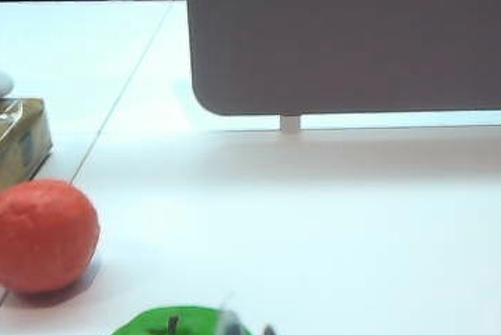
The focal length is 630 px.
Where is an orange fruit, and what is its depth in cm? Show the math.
Location: (38, 229)
Endpoints: (37, 180), (37, 292)
Apparent size = 292 − 180 = 112 px
Actual size ≈ 6.9 cm
Depth = focal length × actual size ÷ apparent size = 630 × 6.9 ÷ 112 = 38.8 cm
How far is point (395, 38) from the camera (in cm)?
65.2
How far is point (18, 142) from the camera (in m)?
0.541
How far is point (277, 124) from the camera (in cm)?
70.9
